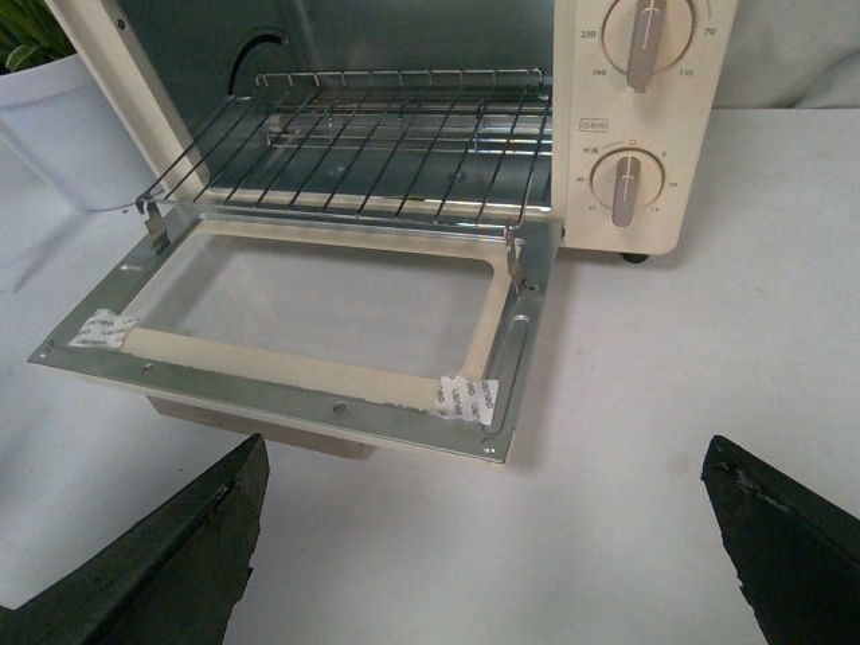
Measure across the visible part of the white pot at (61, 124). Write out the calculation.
True size ≈ 12.8 cm
Opposite edges: (23, 72), (110, 208)
Size in pixels = √((110 − 23)² + (208 − 72)²) = 161 px
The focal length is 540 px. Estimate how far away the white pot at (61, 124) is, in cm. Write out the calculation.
Depth = focal length × true size / size in pixels = 540 × 12.8 / 161 = 42.9 cm
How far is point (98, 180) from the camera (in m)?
0.457
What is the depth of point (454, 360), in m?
0.314
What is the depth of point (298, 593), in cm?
24.2
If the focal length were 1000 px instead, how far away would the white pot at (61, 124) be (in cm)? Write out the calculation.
Depth = focal length × true size / size in pixels = 1000 × 12.8 / 161 = 79.5 cm
